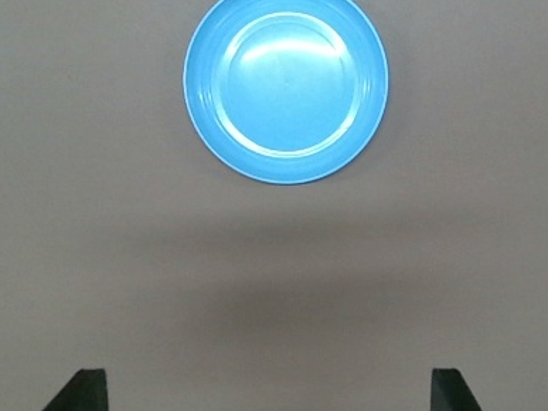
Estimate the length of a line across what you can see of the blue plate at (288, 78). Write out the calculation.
Real size ≈ 19.6 cm
Edges: (184, 80), (387, 80)
Apparent size = 387 − 184 = 203 px
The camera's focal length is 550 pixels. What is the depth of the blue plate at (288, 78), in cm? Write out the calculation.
Distance from the camera = focal length × real size / apparent size = 550 × 19.6 / 203 = 53.1 cm
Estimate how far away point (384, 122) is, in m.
0.558
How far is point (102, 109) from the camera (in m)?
0.555
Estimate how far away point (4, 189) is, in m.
0.565
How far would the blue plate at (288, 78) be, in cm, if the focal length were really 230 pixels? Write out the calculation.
Distance from the camera = focal length × real size / apparent size = 230 × 19.6 / 203 = 22.2 cm
